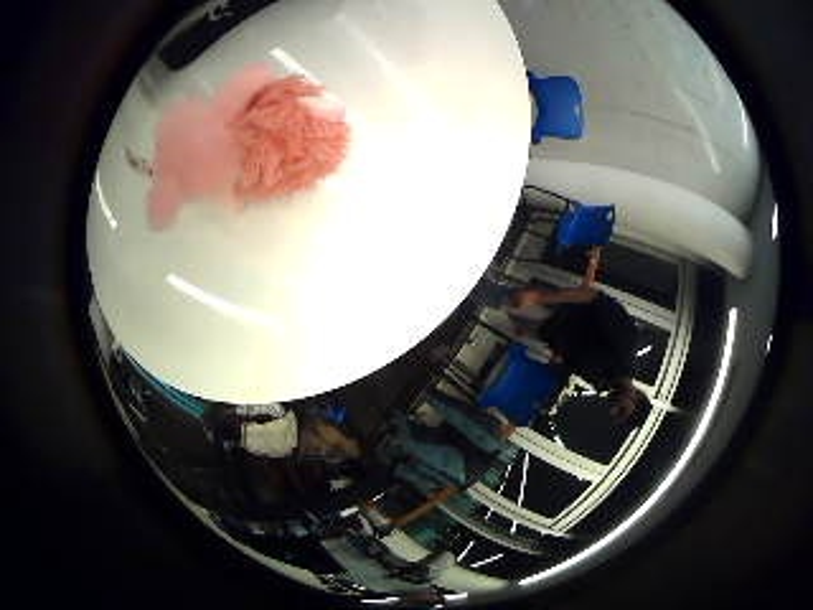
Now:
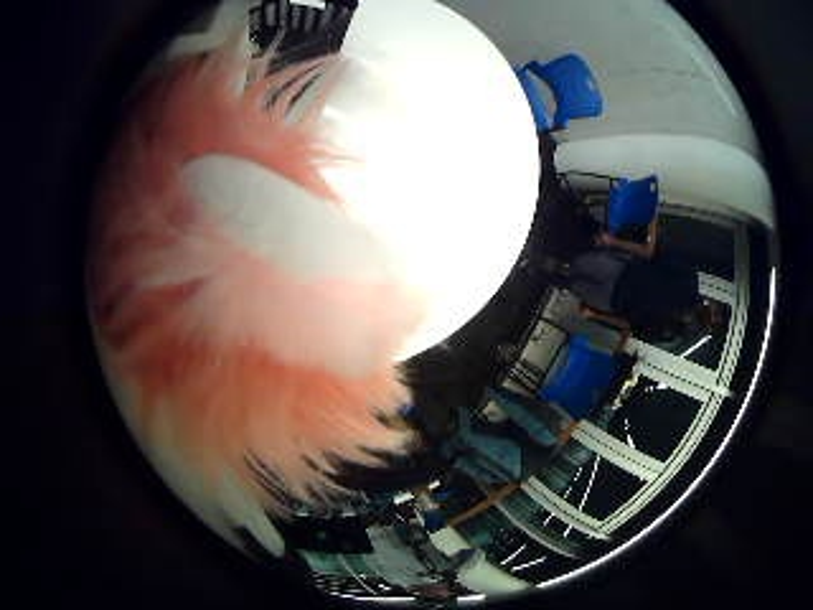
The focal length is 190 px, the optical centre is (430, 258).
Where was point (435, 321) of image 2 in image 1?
[394, 341]
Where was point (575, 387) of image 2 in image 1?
[515, 394]
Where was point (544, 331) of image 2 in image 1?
[479, 334]
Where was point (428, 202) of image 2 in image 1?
[413, 170]
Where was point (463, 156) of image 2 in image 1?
[464, 129]
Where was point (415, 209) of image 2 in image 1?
[394, 175]
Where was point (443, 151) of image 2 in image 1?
[444, 113]
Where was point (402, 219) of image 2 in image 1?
[373, 185]
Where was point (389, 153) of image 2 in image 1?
[380, 87]
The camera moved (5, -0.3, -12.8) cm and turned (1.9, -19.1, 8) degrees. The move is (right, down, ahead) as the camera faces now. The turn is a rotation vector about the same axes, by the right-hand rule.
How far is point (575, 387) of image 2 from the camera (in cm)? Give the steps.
In image 1: (515, 394)
Lens distortion: too large to triangulate
Depth by eye ≈ 85.5 cm
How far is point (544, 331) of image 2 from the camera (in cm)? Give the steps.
In image 1: (479, 334)
Lens distortion: too large to triangulate
Depth by eye ≈ 214.9 cm
